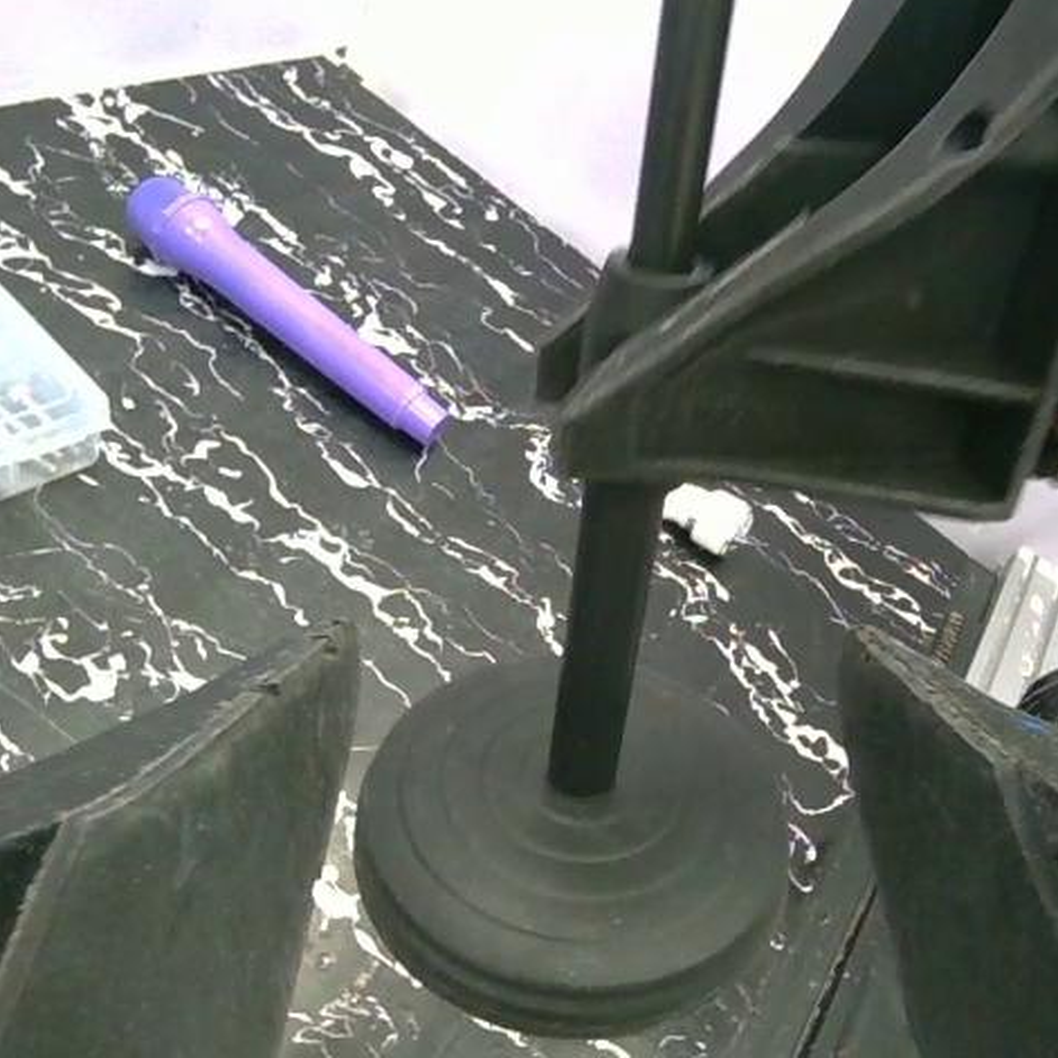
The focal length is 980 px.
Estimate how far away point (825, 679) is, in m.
0.611
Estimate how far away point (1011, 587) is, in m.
0.763
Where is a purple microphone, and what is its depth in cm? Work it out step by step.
Pixel: (281, 306)
Opposite edges: (131, 195), (446, 419)
Size in pixels = √((446 − 131)² + (419 − 195)²) = 387 px
Actual size ≈ 23.2 cm
Depth = focal length × actual size / size in pixels = 980 × 23.2 / 387 = 58.7 cm
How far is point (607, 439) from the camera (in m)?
0.167
